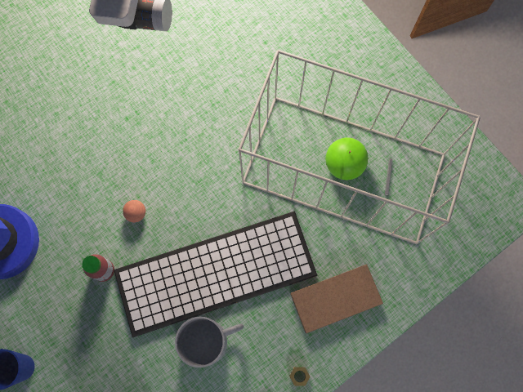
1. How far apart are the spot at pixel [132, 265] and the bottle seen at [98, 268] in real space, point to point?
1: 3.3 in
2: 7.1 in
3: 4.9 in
1
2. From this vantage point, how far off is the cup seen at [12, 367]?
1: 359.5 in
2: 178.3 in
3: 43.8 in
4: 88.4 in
3
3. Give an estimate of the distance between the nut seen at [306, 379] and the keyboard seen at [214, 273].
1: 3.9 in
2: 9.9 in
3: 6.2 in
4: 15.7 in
2
